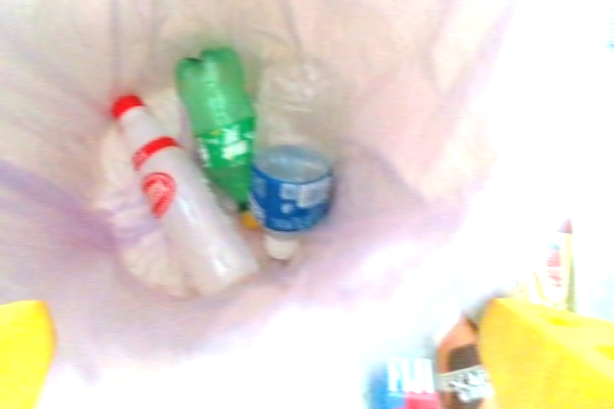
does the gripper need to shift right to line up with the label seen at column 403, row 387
Yep
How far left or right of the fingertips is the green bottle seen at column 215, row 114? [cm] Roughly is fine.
It comes to 4 centimeters left.
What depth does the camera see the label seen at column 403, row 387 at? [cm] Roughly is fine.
Approximately 32 centimeters.
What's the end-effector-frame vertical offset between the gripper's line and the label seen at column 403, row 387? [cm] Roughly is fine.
Nudge it 22 centimeters down.
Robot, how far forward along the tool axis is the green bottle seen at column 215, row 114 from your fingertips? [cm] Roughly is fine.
Something like 26 centimeters.
